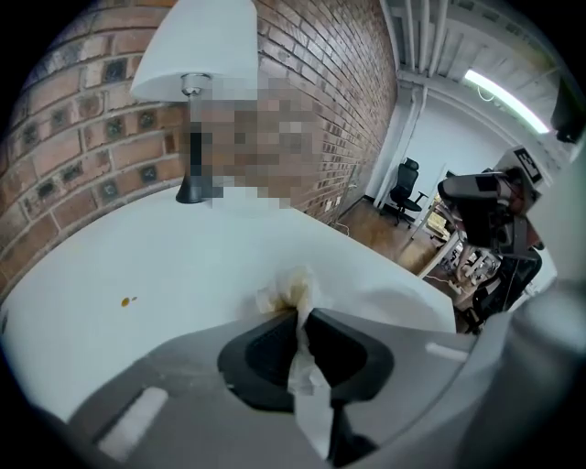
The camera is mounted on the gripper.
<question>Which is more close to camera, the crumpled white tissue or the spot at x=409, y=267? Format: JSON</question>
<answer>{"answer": "crumpled white tissue"}</answer>
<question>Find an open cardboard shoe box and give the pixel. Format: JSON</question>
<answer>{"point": null}</answer>
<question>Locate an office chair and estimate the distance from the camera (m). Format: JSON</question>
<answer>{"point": [404, 187], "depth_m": 2.11}</answer>
